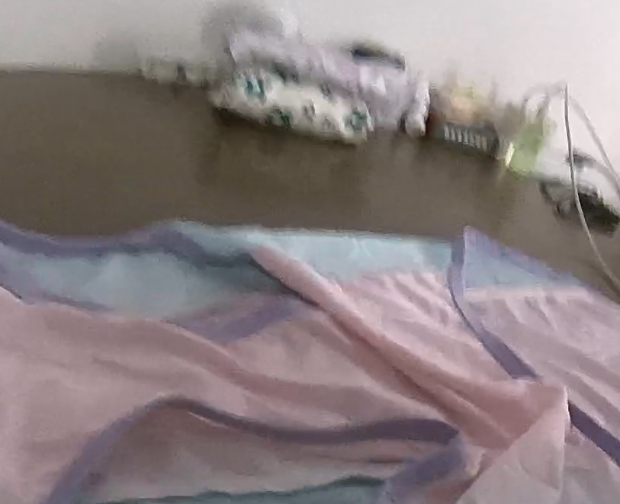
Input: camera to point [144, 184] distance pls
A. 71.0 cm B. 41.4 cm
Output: B. 41.4 cm
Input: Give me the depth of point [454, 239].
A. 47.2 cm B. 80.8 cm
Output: A. 47.2 cm
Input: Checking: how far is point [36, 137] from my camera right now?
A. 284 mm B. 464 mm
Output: B. 464 mm
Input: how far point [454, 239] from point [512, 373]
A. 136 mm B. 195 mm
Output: B. 195 mm
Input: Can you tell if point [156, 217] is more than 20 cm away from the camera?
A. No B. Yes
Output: B. Yes
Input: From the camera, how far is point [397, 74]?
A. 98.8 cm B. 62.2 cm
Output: B. 62.2 cm
